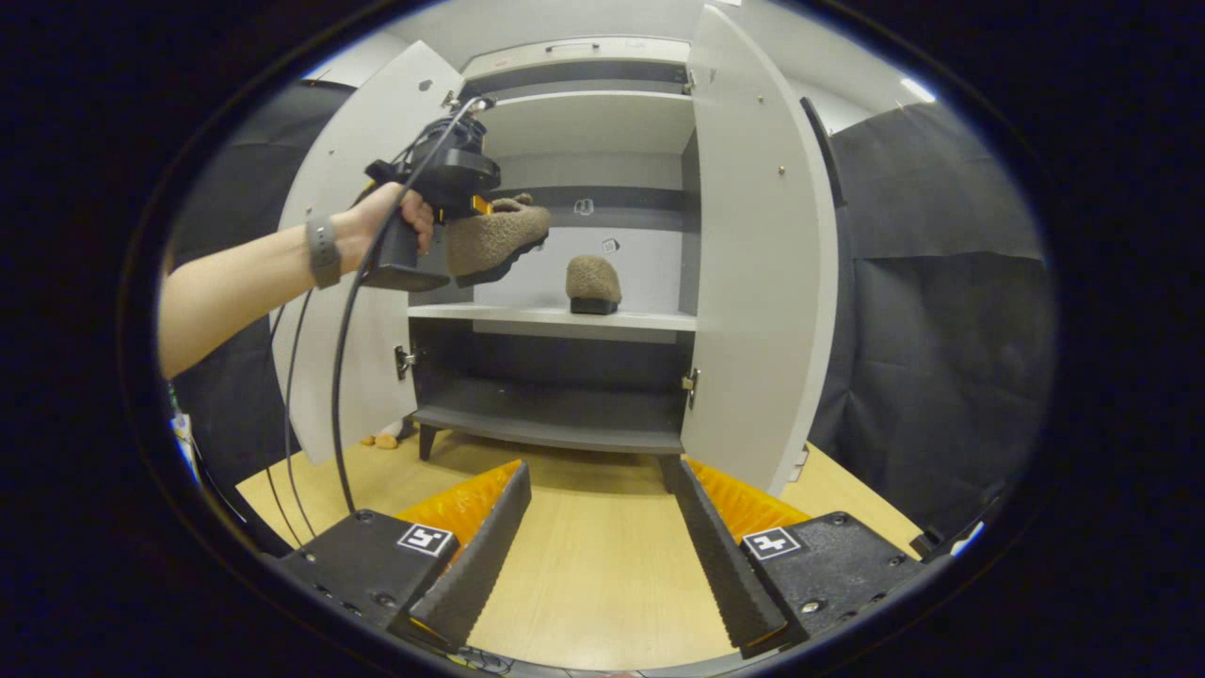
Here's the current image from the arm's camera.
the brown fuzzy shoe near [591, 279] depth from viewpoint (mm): 382
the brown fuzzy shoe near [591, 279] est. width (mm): 71
